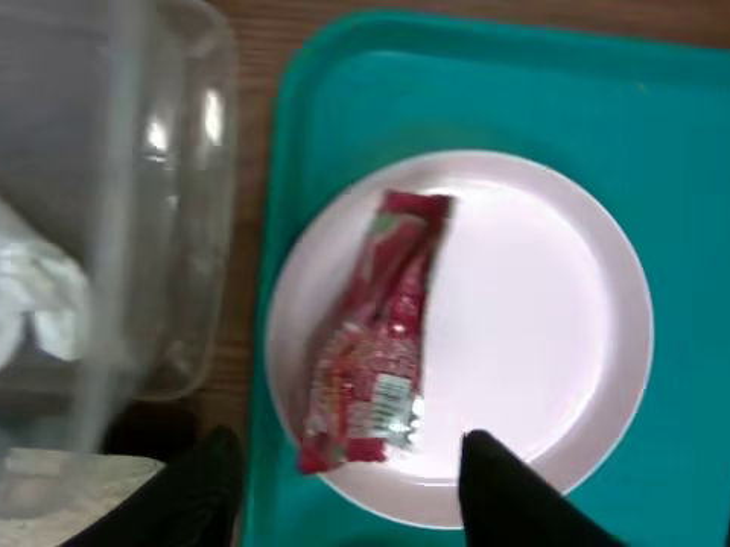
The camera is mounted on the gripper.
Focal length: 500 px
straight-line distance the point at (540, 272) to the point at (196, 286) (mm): 173
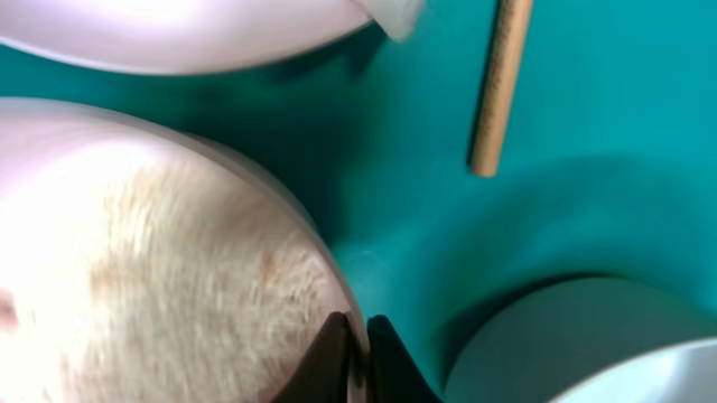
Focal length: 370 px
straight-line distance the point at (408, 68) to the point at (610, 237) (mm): 94
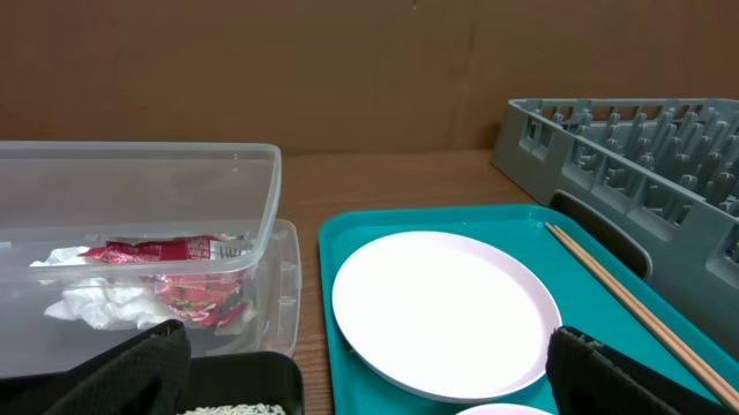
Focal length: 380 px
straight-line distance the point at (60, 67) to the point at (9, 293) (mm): 406
